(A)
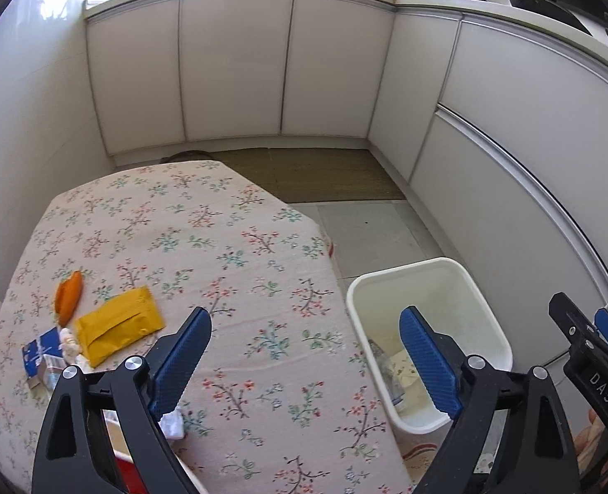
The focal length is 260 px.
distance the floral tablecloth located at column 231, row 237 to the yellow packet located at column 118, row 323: 203 mm
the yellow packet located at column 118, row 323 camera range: 231 mm
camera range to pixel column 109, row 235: 330 mm
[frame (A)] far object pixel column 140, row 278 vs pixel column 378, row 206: pixel column 378, row 206
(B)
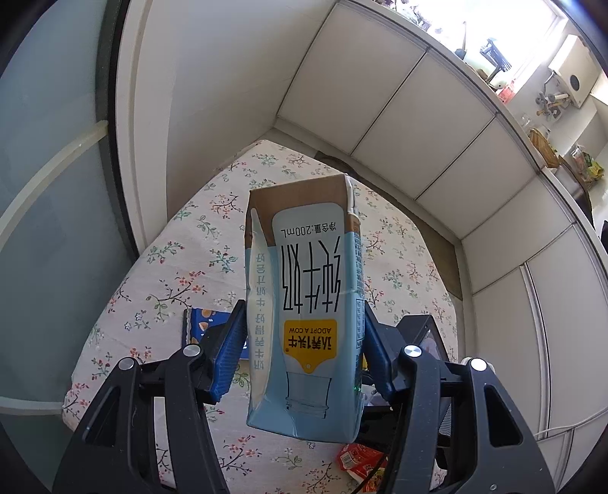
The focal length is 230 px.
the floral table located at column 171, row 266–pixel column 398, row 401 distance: 289 mm
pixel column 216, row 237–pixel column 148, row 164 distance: 144 mm
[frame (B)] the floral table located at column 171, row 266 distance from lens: 267 mm
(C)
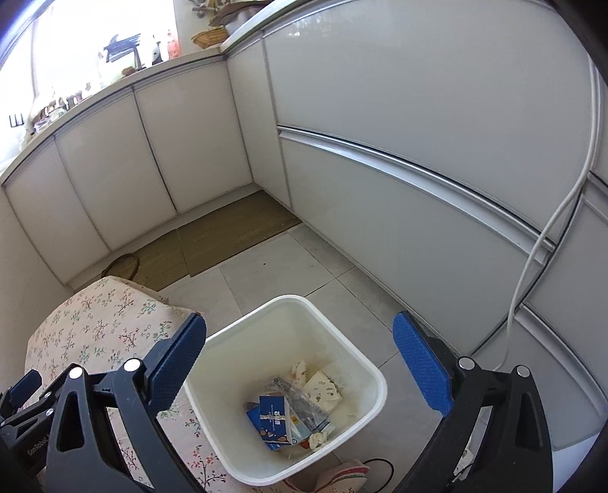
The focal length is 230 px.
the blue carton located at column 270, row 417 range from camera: 351 mm
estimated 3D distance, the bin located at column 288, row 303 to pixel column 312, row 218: 429 mm
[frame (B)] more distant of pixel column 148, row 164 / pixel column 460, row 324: pixel column 460, row 324
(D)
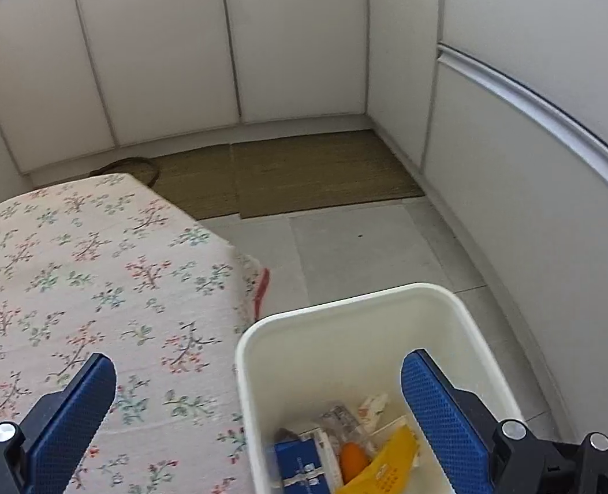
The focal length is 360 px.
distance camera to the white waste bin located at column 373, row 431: 447 mm
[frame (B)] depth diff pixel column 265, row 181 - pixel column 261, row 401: 339 mm
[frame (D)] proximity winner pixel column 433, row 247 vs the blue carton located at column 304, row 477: the blue carton located at column 304, row 477
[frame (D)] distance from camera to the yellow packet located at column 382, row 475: 350 mm
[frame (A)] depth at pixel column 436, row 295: 405 mm
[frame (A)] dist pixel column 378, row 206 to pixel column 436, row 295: 531 mm
